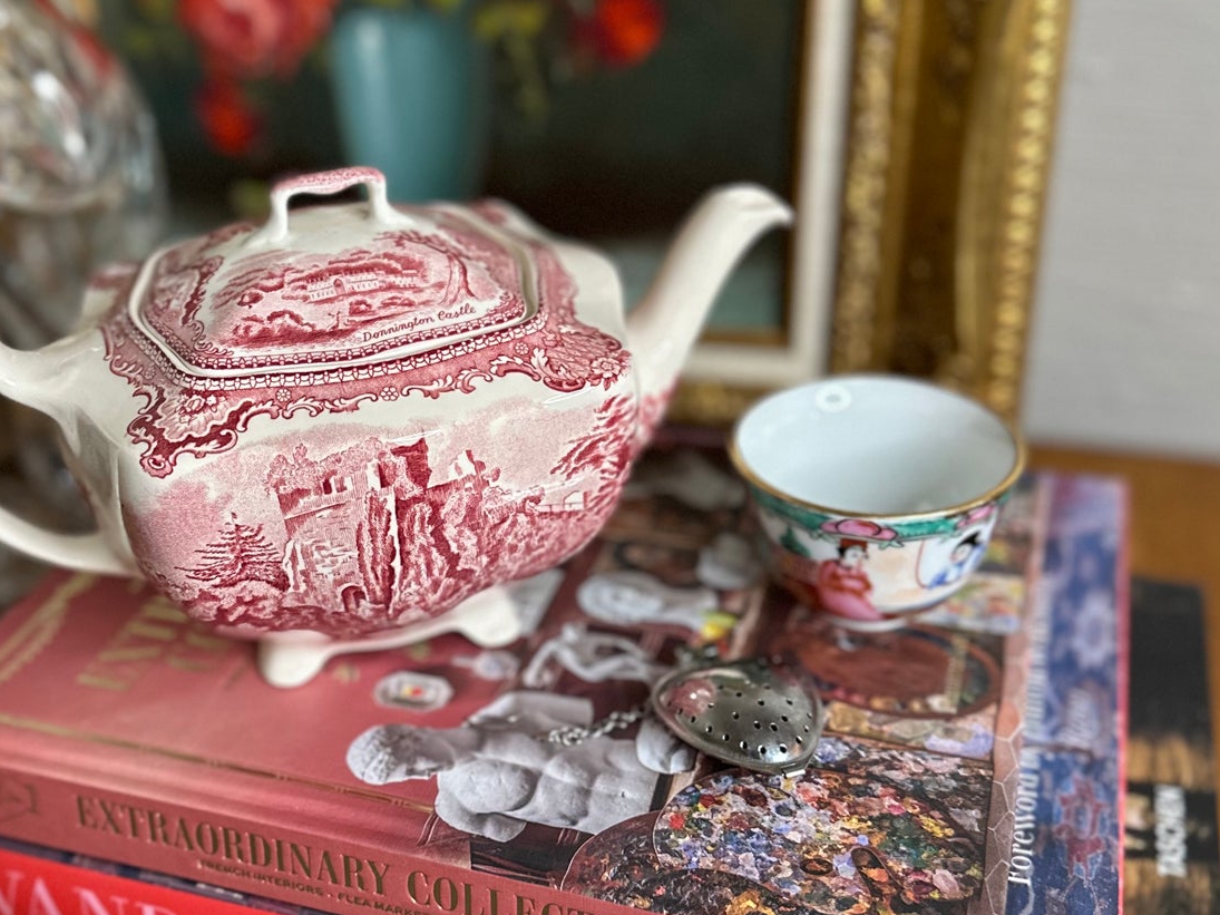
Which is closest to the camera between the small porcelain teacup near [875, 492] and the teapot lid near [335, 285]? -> the teapot lid
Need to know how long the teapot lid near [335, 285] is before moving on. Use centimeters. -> around 10.2 cm
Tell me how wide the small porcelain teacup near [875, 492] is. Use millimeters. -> around 75 mm
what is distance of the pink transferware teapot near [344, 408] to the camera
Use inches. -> around 20.9 in
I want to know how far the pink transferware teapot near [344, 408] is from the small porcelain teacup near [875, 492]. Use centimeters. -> around 18.9 cm
